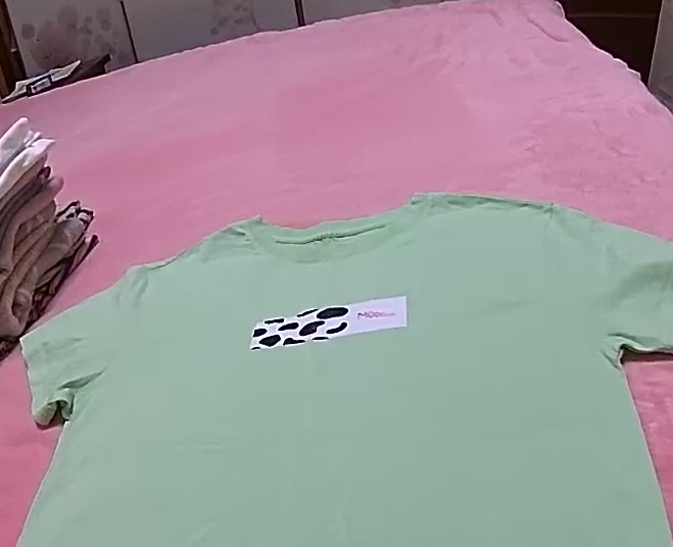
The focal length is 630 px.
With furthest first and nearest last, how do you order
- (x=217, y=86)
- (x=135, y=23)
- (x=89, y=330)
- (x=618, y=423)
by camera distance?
1. (x=135, y=23)
2. (x=217, y=86)
3. (x=89, y=330)
4. (x=618, y=423)

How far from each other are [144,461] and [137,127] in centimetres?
90.4

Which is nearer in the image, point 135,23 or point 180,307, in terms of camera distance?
point 180,307

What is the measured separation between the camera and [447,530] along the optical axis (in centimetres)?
35.1

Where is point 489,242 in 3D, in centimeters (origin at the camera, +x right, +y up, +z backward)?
(14.2, 3.0, -57.2)

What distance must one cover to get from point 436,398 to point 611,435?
127mm

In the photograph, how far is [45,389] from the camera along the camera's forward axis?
551 millimetres

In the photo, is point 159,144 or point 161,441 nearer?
point 161,441

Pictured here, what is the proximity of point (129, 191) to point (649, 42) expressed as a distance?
275.5cm

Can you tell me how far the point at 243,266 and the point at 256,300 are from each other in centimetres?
6.3

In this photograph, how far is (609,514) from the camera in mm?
326

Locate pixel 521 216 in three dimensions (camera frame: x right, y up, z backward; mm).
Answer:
(178, 58, -592)

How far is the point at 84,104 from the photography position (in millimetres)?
1527

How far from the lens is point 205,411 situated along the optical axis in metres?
0.49

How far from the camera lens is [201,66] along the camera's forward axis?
4.976 ft

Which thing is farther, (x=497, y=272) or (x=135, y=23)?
(x=135, y=23)

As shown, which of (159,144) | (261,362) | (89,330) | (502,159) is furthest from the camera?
(159,144)

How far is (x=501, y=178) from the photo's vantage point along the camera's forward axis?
0.68 metres

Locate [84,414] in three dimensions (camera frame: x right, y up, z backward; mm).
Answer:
(-229, -115, -516)

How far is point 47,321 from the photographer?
2.110ft

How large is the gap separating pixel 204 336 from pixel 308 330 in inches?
4.04

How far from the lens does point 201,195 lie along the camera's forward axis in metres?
0.83

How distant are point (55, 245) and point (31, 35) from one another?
2.19 meters
